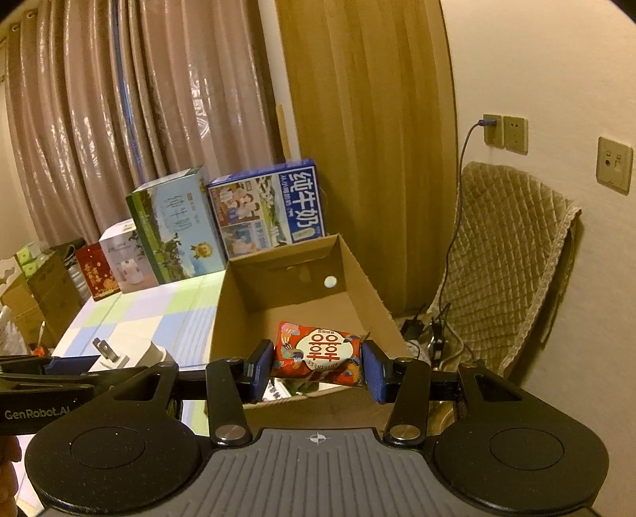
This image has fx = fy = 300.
quick check: pixel (272,489) or pixel (414,183) closer to cam?
Options: pixel (414,183) | pixel (272,489)

pixel (272,489)

Which is the closer of the two, pixel (230,144) or pixel (523,193)?
Options: pixel (523,193) | pixel (230,144)

pixel (523,193)

Find the distance between pixel (127,61) and the camera.
Options: 40 inches | 83 inches | 171 inches

40 inches

For pixel (123,94) and pixel (357,315), which is farther from the camera?
Options: pixel (357,315) | pixel (123,94)

pixel (123,94)

Measure how far pixel (523,193) and pixel (272,489) are from each other.
Options: 28 inches | 18 inches

28 inches

